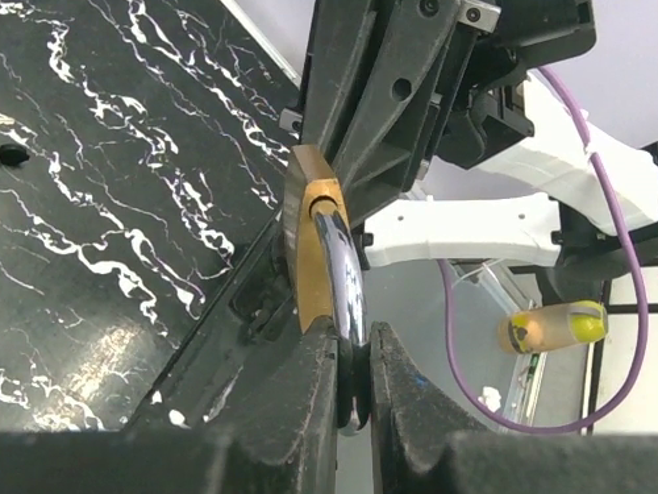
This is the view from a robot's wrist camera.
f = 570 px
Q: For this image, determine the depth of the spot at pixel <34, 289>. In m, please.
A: 0.510 m.
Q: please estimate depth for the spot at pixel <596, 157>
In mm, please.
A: 418 mm.
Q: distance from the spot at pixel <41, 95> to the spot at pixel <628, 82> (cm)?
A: 64.4 cm.
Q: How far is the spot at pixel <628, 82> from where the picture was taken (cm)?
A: 66.3 cm.
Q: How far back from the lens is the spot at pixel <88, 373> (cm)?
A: 52.0 cm.
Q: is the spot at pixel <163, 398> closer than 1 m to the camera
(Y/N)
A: Y.
